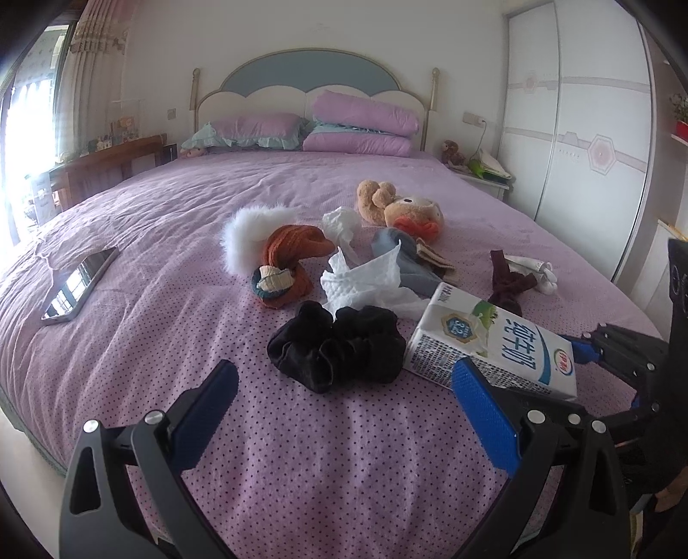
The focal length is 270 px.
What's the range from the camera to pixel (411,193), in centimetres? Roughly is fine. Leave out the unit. 56
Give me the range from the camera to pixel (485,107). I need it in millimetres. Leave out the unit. 1455
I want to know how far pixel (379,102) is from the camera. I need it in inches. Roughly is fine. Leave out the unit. 46
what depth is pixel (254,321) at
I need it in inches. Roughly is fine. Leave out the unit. 7
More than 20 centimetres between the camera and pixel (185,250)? yes
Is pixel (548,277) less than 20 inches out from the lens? yes
